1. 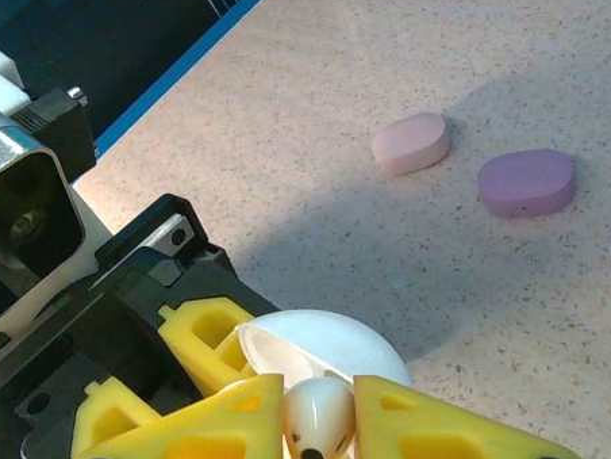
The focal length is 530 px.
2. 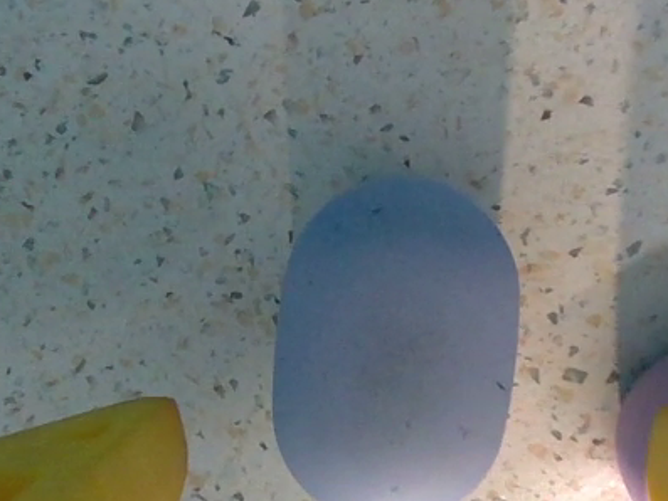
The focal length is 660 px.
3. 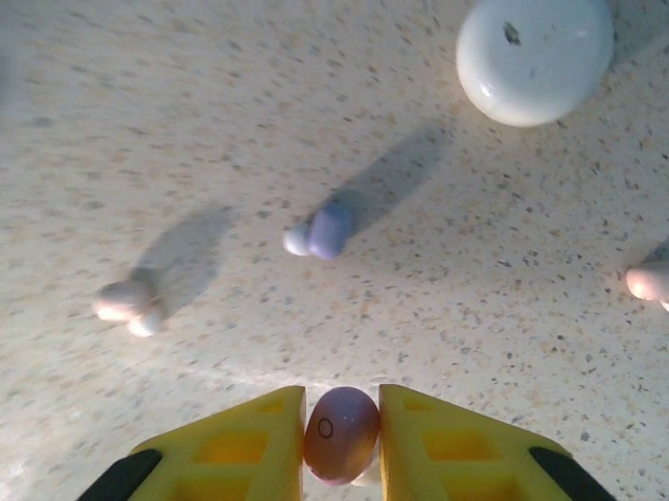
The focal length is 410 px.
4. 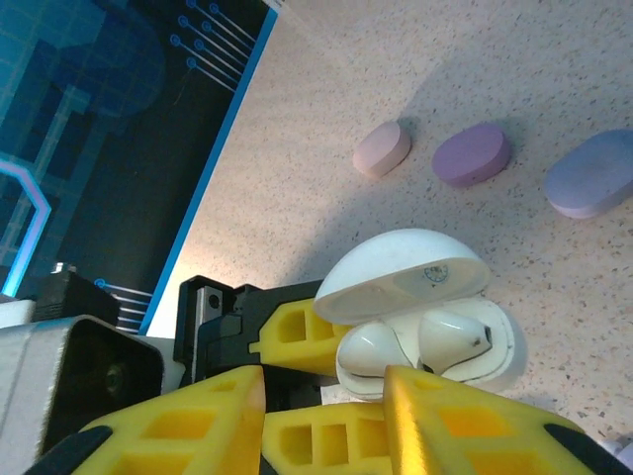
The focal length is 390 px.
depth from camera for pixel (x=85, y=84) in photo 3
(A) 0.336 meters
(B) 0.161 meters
(B)

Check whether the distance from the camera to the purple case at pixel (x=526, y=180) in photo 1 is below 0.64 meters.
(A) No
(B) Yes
(B)

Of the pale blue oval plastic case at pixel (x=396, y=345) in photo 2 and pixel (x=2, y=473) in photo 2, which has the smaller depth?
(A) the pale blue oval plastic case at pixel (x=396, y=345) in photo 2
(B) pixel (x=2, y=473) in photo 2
(B)

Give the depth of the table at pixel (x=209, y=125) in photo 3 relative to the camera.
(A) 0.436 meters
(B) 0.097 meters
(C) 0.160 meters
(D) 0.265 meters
(C)

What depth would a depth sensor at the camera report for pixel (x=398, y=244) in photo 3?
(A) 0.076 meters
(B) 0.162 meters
(B)

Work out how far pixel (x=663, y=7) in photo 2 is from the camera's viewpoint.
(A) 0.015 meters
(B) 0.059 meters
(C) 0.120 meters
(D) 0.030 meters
(C)

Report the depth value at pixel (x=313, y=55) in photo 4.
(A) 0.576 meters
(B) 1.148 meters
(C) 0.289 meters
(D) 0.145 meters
(A)

